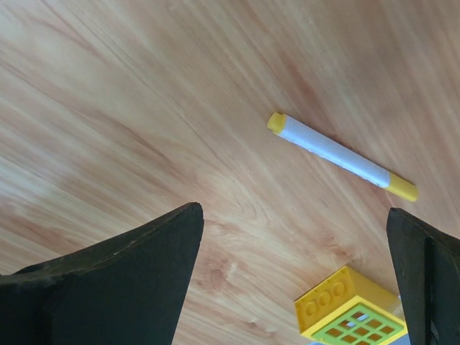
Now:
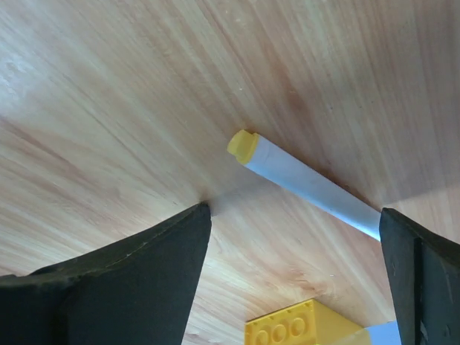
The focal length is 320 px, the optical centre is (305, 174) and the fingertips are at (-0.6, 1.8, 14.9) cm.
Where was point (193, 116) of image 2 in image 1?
[244, 110]
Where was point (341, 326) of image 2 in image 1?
[375, 288]
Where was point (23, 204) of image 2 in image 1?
[133, 197]
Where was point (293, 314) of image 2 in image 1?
[332, 282]
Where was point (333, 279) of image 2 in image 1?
[358, 240]
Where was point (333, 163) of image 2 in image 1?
[337, 129]
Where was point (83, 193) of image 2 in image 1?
[173, 182]
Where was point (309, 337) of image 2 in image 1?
[349, 294]
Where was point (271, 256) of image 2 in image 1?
[306, 222]
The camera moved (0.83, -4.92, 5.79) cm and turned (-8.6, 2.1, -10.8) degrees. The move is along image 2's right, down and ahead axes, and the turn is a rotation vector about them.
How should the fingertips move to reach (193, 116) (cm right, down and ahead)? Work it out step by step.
In image 1: (244, 110)
Lens distortion: small
Without the rotation = (244, 110) rotated by (8.6, -2.1, 10.8) degrees = (247, 45)
Parallax in y = 45 - 116 = -71 px
Pixels from centre = 45 - 174 = -129 px
Depth = (focal length * move down - pixels from centre * move ahead) / parallax = (320 * (-4.92) - (-129) * 5.79) / (-71) = (-1574.4 - (-746.91)) / (-71) = -827.49 / (-71) = 11.7 cm
Right of the camera = (x - centre x) * depth / focal length = (193 - 305) * 11.7 / 320 = -4.1 cm
Down from the camera = (y - centre y) * depth / focal length = (116 - 174) * 11.7 / 320 = -2.1 cm
From the fingertips = (right, down, depth) - fingertips = (-4.1, -2.1, 11.7) - (-0.6, 1.8, 14.9) = (-3.5, -3.9, -3.2) cm
If I closed now, would that point be between the fingertips? no
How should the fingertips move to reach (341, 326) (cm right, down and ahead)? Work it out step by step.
In image 1: (375, 288)
Lens distortion: small
Without the rotation = (375, 288) rotated by (8.6, -2.1, 10.8) degrees = (343, 245)
Parallax in y = 245 - 326 = -81 px
Pixels from centre = 245 - 174 = 71 px
Depth = (focal length * move down - pixels from centre * move ahead) / parallax = (320 * (-4.92) - 71 * 5.79) / (-81) = (-1574.4 - 411.09) / (-81) = -1985.49 / (-81) = 24.5 cm
Right of the camera = (x - centre x) * depth / focal length = (341 - 305) * 24.5 / 320 = 2.8 cm
Down from the camera = (y - centre y) * depth / focal length = (326 - 174) * 24.5 / 320 = 11.6 cm
From the fingertips = (right, down, depth) - fingertips = (2.8, 11.6, 24.5) - (-0.6, 1.8, 14.9) = (3.4, 9.8, 9.6) cm
If I closed now, would that point be between the fingertips? no
